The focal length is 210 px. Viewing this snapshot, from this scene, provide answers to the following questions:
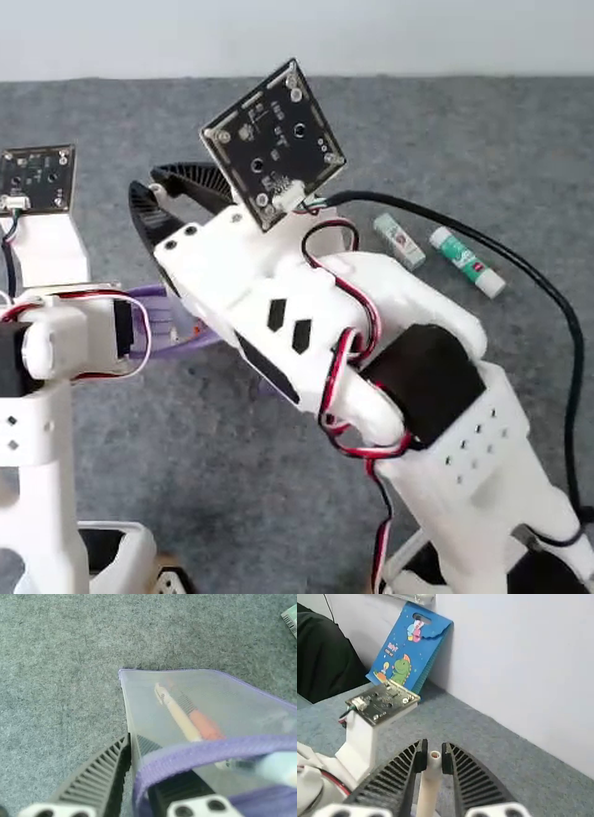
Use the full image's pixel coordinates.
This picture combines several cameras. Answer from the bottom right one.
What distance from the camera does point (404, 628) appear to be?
0.62m

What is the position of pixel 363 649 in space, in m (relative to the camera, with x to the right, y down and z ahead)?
(-0.408, -0.266, 0.986)

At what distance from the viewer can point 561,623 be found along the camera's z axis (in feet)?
1.24

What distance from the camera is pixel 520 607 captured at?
1.361 feet

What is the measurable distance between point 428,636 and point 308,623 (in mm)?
522

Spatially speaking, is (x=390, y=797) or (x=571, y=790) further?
(x=571, y=790)

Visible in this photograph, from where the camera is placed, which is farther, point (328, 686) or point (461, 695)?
point (328, 686)

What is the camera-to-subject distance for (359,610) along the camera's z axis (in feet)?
2.85

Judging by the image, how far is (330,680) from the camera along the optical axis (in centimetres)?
72.4

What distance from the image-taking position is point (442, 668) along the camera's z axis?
2.130ft

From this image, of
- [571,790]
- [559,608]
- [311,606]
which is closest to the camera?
[559,608]

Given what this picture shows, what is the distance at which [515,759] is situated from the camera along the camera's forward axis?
0.48 meters

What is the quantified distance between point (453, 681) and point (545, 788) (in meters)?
0.37

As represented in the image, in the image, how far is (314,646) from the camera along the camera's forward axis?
75.3 centimetres

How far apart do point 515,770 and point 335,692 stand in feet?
1.99

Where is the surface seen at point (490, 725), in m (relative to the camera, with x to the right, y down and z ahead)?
(0.110, 0.053, 0.563)

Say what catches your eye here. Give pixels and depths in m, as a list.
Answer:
- blue gift bag [410,649]: 0.591 m
- white pen [431,775]: 0.126 m

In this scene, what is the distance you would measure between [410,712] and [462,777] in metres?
0.50
